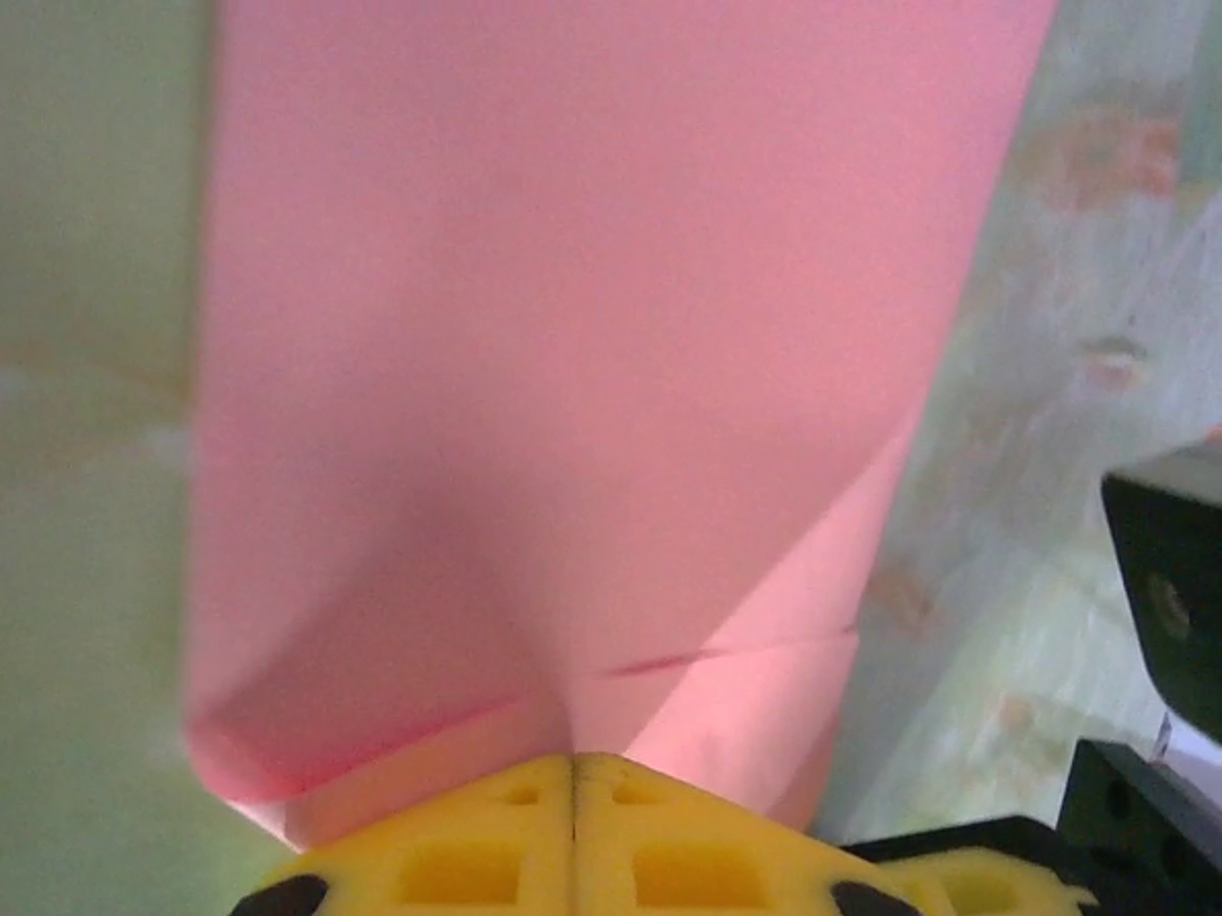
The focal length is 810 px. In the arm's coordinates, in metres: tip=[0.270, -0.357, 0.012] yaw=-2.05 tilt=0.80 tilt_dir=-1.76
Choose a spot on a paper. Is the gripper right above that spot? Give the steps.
Paper: pixel (586, 350)
Going straight down, the gripper lands at: (574, 744)
Gap right in the image ≈ -0.001 m
Gap up in the image ≈ 0.047 m
Image right, in the arm's axes = (cos(yaw), sin(yaw)) = (cos(-2.05), sin(-2.05)) = (-0.461, -0.887)
Image up, in the arm's axes = (-sin(yaw), cos(yaw)) = (0.887, -0.461)
Move = gap right * image right + gap up * image up = -0.001 * (-0.461, -0.887) + 0.047 * (0.887, -0.461) = (0.042, -0.021) m
Goal = tip + move = (0.270, -0.357) + (0.042, -0.021) = (0.312, -0.378) m
Length of the move = sqrt(0.042^2 + (-0.021)^2) = 0.047 m
Lined up (within 0.02 m)? 0.047 >= 0.02, so no
